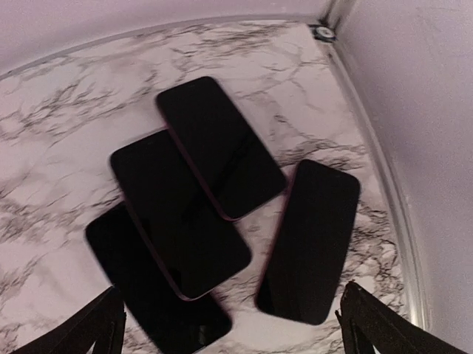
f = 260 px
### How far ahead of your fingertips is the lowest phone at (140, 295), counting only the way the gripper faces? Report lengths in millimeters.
65 millimeters.

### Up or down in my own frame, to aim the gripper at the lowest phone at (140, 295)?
Down.

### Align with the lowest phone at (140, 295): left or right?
Left.

